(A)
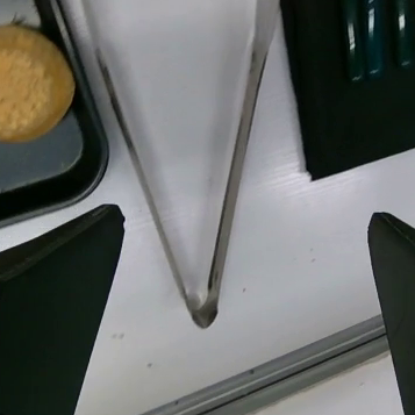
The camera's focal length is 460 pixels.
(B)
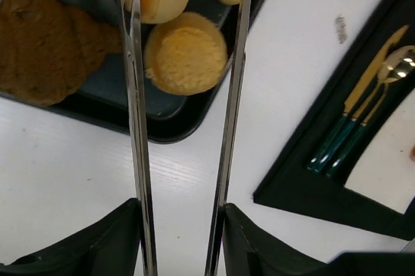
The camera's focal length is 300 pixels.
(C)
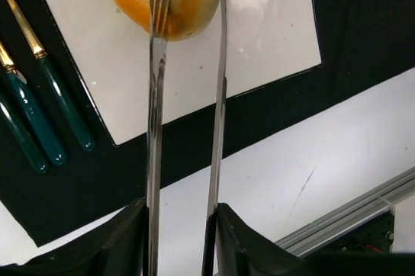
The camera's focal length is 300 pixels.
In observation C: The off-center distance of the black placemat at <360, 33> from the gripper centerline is 17.7 centimeters to the right.
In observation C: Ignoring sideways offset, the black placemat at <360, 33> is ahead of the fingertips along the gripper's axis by 22.3 centimeters.
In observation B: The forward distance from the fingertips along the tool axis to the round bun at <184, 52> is 13.6 centimeters.
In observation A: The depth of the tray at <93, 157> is 29.8 centimeters.
